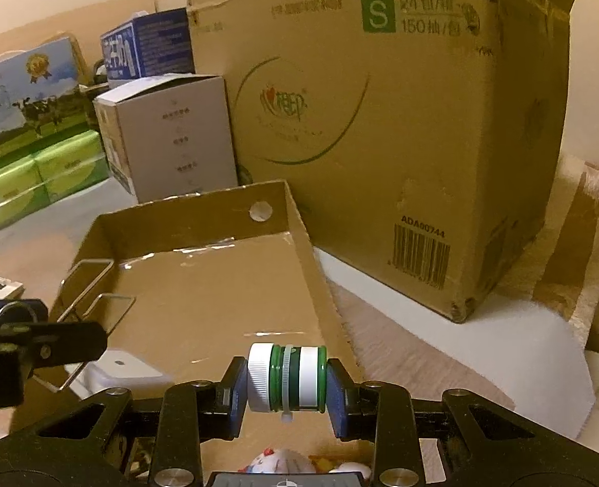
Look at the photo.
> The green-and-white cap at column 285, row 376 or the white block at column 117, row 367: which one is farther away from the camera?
The white block.
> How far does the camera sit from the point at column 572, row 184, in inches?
Roughly 20.7 inches.
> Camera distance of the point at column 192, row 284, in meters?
Roughly 0.372 meters.
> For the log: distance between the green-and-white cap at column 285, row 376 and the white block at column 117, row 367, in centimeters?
Roughly 16.4 centimeters.
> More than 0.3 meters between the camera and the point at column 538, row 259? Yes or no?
Yes.
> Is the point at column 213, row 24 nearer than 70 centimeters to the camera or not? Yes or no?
Yes.
